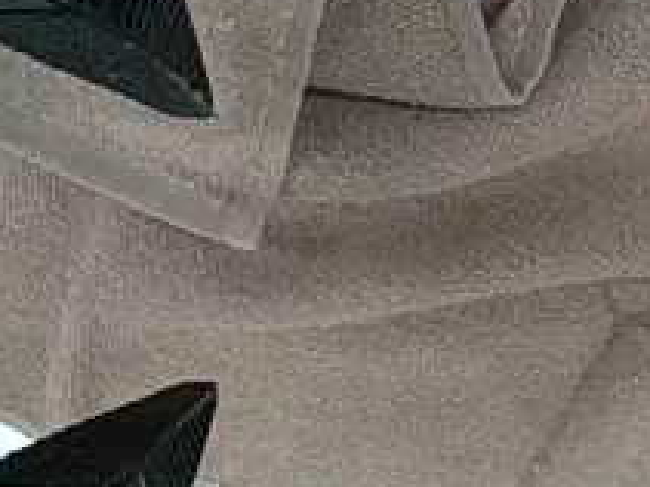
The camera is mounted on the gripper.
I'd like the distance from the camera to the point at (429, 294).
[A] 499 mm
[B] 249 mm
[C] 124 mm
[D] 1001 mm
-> B
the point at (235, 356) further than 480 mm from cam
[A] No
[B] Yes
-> A
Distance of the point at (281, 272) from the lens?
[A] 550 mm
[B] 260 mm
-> B
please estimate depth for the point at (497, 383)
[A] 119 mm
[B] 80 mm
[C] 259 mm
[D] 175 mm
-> C
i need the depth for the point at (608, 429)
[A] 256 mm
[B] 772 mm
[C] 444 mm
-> A
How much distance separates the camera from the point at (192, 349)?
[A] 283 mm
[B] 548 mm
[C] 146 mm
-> A
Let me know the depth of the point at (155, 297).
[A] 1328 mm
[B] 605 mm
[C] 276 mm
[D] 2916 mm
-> C
